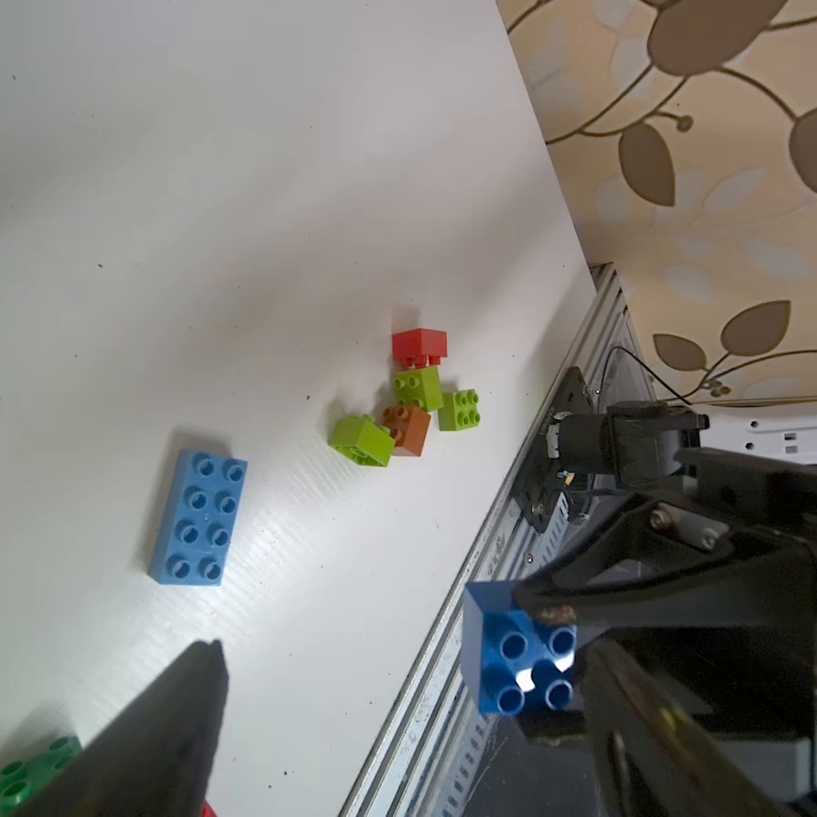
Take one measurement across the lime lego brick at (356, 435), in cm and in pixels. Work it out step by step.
Real size ≈ 4.2 cm
Opposite edges: (338, 423), (390, 458)
Size in the image = √((390 - 338)² + (458 - 423)²) = 63 px
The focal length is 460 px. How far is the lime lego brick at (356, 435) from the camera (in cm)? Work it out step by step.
Distance = focal length · real size / size in the image = 460 · 4.2 / 63 = 30.7 cm
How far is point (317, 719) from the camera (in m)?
0.30
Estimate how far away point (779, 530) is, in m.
0.14
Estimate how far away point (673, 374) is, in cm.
75.5
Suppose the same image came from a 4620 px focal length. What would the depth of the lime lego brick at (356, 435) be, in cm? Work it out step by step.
Distance = focal length · real size / size in the image = 4620 · 4.2 / 63 = 308.0 cm
